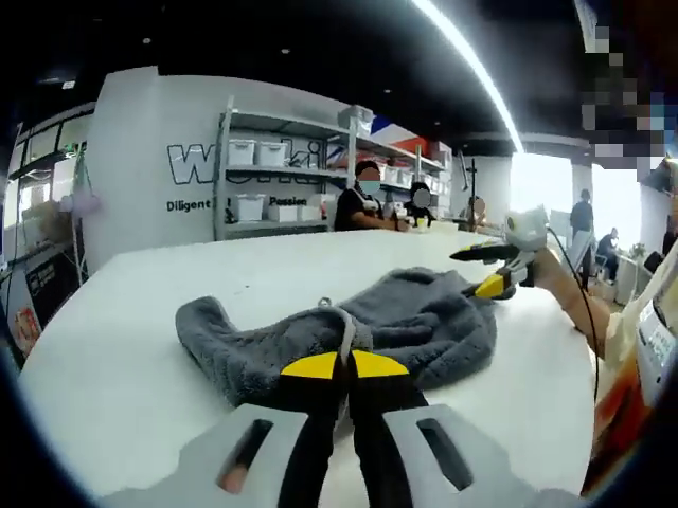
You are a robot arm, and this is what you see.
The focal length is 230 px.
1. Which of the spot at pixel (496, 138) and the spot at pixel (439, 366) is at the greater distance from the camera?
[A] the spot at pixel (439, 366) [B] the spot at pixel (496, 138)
B
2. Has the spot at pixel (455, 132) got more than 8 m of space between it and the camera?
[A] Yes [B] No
B
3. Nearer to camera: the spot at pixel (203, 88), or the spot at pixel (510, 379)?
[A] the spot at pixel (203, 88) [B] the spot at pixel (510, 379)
B
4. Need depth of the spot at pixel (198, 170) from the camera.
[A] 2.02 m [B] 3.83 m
A
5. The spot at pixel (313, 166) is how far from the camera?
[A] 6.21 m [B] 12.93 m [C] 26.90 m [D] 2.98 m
D
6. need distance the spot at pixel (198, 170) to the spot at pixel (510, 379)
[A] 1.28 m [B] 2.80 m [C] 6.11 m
B
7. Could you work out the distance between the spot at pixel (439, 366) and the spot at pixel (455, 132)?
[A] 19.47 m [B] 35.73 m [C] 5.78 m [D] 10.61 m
C
